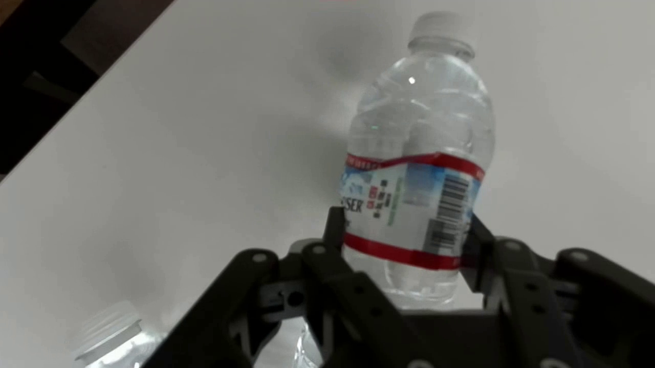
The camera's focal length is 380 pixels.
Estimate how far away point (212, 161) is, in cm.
20.4
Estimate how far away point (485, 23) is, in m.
0.212
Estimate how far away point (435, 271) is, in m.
0.140
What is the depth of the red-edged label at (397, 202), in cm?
14.7
